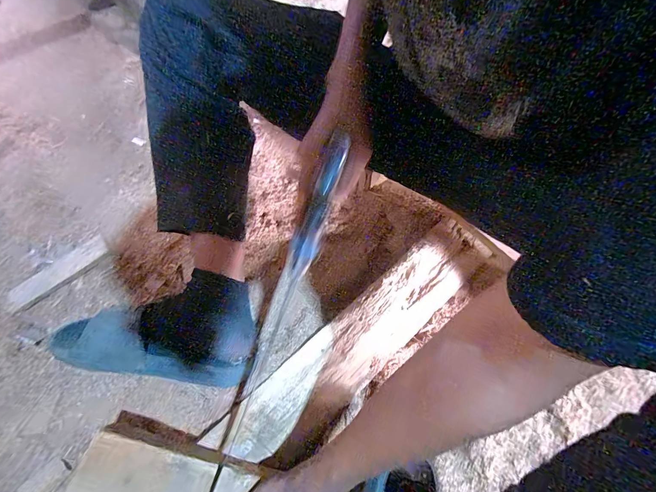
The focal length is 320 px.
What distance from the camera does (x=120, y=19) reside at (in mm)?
912

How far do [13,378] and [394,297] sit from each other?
55.0 centimetres

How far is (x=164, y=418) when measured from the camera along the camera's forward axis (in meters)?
0.421

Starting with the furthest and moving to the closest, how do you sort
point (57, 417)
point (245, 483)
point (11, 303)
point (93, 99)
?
point (93, 99), point (11, 303), point (57, 417), point (245, 483)

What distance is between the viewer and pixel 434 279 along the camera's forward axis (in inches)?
20.62

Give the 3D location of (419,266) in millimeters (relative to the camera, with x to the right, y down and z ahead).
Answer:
(147, 36, 526)

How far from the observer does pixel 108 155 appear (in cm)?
69.7

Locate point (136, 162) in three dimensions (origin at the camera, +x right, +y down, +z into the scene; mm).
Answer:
(-409, -176, 688)

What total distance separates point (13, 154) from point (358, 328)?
801mm

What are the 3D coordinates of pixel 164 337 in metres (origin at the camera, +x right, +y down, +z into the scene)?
(-0.219, 0.124, 0.422)

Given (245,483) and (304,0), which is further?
(304,0)

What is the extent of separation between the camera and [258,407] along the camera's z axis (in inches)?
15.88

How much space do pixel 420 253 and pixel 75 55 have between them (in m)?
1.027

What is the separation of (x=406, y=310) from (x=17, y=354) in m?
0.570

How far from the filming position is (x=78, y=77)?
0.860 metres

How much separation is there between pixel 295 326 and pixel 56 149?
669 millimetres

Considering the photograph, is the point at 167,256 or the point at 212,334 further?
the point at 167,256

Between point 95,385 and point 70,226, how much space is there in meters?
0.322

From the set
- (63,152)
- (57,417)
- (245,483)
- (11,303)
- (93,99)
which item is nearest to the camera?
(245,483)

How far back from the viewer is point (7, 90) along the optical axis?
758 mm

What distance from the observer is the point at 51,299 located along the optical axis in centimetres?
51.0

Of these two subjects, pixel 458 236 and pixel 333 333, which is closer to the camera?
pixel 333 333

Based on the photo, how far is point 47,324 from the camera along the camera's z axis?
48.4cm
